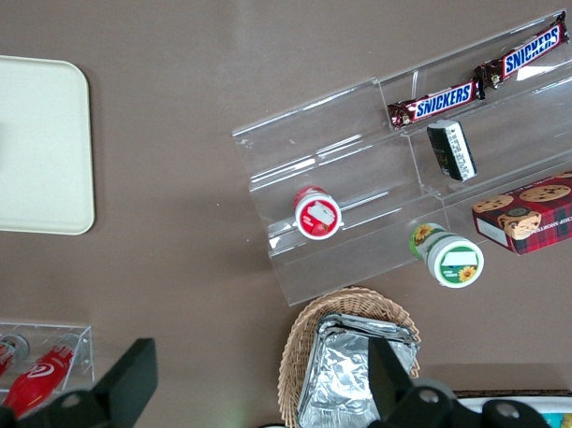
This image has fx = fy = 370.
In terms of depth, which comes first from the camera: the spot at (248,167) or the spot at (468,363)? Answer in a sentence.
In the depth comparison of the spot at (248,167) and the spot at (468,363), the closer one is the spot at (248,167).
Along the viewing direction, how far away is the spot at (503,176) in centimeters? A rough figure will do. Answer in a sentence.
Relative to the camera, the spot at (503,176) sits at a depth of 57 cm.
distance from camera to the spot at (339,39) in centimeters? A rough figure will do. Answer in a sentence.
Relative to the camera, the spot at (339,39) sits at a depth of 54 cm.
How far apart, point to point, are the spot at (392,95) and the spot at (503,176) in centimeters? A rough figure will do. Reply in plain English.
Straight-line distance, the spot at (392,95) to the spot at (503,176): 21 cm.
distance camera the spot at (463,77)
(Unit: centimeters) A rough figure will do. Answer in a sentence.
The camera depth at the spot at (463,77) is 55 cm.
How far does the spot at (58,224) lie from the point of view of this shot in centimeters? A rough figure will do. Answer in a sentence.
Judging by eye, the spot at (58,224) is 60 cm from the camera.
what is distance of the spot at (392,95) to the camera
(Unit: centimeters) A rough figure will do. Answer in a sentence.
The spot at (392,95) sits 56 cm from the camera.
